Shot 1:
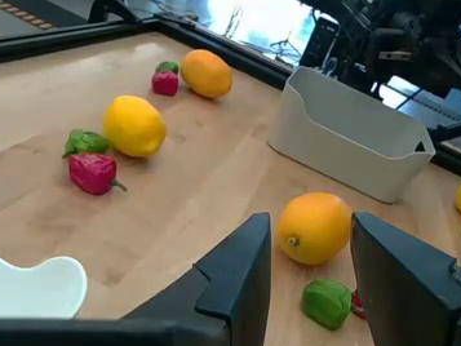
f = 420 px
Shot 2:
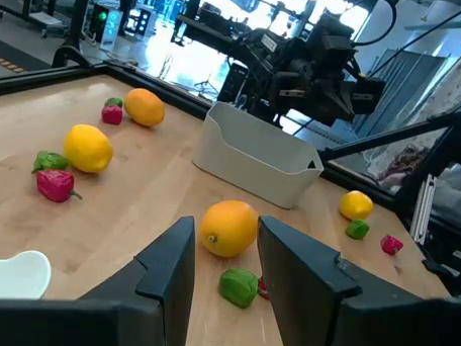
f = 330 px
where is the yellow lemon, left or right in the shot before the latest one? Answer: Left
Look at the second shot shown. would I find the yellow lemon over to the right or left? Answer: Left
